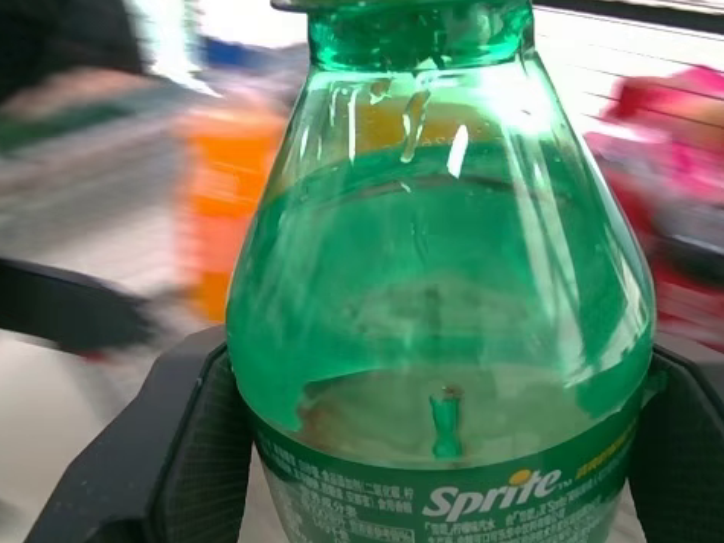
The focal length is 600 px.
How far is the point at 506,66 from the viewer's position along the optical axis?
0.066 meters

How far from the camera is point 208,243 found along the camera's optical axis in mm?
322

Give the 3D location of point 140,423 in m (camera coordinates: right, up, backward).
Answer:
(-0.024, -0.017, -0.065)

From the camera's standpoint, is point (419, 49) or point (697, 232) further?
point (697, 232)

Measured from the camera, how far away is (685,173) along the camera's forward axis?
0.247 metres

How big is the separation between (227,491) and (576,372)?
4.4 cm

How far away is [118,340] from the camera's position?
0.199 metres

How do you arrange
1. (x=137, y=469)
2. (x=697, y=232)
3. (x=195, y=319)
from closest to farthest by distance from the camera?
(x=137, y=469), (x=697, y=232), (x=195, y=319)

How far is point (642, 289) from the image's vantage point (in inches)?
2.80

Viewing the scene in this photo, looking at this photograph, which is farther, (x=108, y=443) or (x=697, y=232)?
(x=697, y=232)

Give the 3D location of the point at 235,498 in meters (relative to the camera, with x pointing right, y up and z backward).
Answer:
(-0.016, -0.029, -0.077)

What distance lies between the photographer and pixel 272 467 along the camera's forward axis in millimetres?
74

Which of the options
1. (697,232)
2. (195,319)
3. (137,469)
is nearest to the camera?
(137,469)

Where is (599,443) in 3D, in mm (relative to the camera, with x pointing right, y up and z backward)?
(26, -19, -65)

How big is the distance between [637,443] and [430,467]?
0.120ft

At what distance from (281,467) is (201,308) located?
0.907ft

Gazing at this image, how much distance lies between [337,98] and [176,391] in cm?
3.9

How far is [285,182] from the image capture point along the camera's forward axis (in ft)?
0.238

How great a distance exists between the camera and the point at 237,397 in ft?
0.258

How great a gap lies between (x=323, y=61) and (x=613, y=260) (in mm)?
40

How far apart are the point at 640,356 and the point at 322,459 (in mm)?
38

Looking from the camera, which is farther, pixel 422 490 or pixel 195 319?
pixel 195 319

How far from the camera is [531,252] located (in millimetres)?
65
